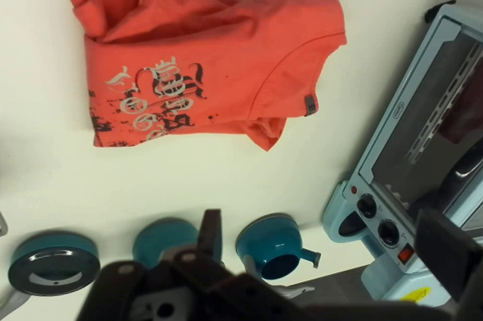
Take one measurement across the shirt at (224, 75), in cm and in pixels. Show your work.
Real span ≈ 25.4 cm
Endpoints: (86, 75), (319, 75)
Span in pixels = 319 - 86 = 233 px
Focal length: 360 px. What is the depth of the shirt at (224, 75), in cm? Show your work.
Distance = focal length × real span / span in pixels = 360 × 25.4 / 233 = 39.2 cm
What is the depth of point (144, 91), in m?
0.347
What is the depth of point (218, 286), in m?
0.095
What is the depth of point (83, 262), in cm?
49.9
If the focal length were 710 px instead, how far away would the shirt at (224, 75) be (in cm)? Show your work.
Distance = focal length × real span / span in pixels = 710 × 25.4 / 233 = 77.4 cm
